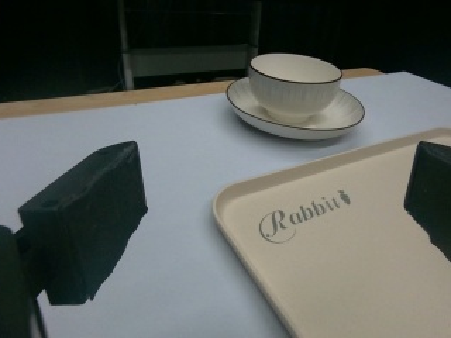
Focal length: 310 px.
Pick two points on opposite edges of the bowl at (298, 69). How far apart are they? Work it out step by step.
Physical size ~ 10.2 cm
Edges: (251, 88), (338, 88)
Size in pixels = 338 - 251 = 87 px
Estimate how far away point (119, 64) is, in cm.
154.5
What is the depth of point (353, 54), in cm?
143.1
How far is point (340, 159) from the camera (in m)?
0.328
